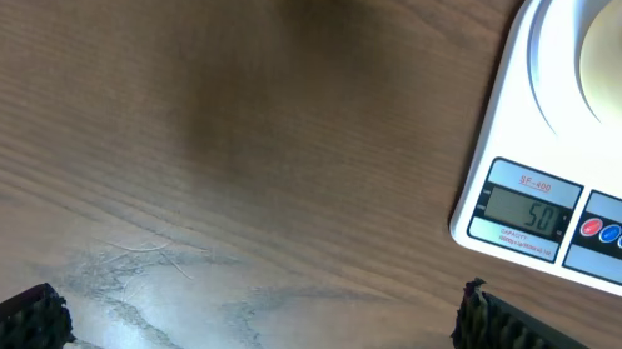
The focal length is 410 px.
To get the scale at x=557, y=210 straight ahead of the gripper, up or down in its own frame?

For pointing at the scale at x=557, y=210, the required vertical shift in the end effector's frame is down.

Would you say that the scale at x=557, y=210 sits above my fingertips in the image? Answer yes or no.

Yes.

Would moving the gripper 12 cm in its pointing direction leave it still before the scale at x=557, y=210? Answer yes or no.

Yes.

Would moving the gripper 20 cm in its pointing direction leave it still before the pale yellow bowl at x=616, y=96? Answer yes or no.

No.

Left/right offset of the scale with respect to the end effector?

19.3 cm to the right to line up with the scale.

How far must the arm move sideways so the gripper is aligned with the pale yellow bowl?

20.1 cm to the right or so.

